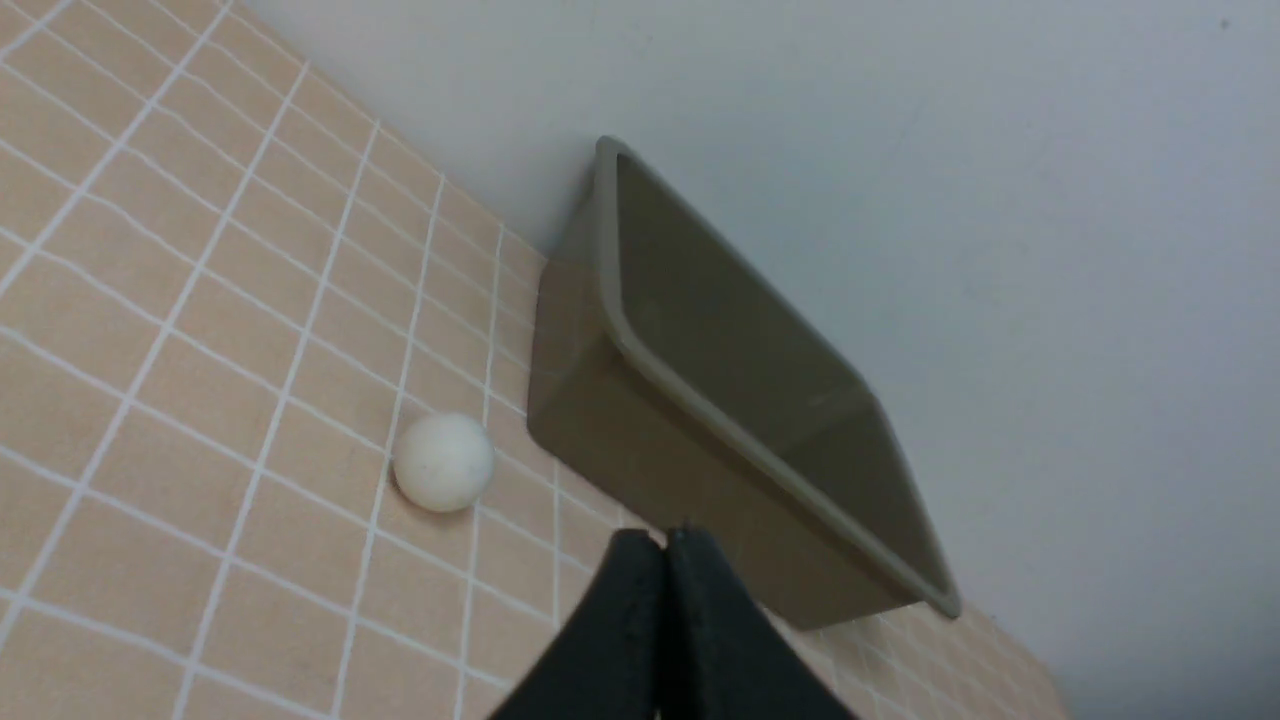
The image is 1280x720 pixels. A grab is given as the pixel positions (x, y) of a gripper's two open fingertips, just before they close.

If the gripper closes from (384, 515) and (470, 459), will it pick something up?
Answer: Yes

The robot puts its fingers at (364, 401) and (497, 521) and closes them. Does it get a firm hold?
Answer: Yes

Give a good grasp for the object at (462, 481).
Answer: [[378, 420], [471, 534]]

